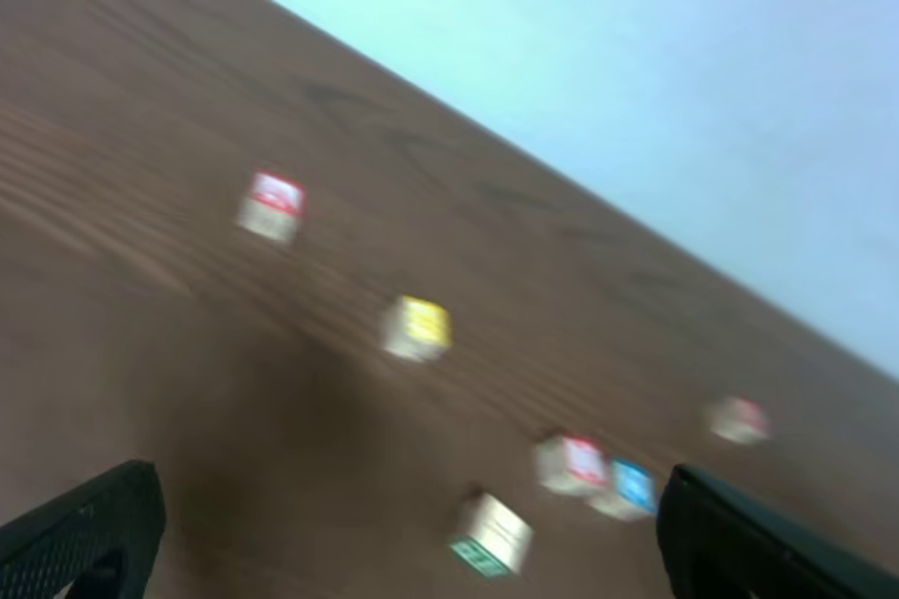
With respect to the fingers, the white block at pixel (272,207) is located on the left.
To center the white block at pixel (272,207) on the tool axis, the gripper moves 3.5 inches left and 1.2 inches down.
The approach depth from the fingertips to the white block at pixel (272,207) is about 11.0 inches.
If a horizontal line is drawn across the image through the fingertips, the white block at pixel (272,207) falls above it.
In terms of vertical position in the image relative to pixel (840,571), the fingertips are further up.
